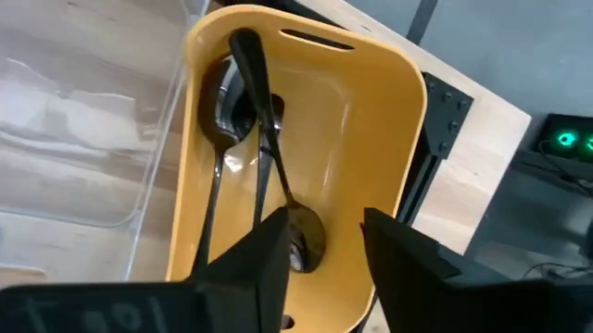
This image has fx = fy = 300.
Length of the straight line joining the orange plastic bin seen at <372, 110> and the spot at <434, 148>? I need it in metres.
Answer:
0.088
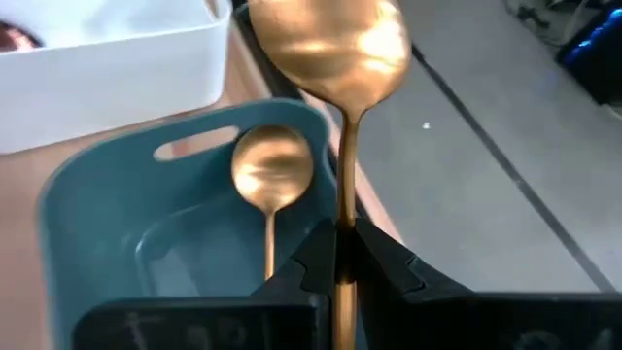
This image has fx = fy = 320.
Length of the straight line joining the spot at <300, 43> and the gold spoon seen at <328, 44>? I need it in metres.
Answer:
0.009
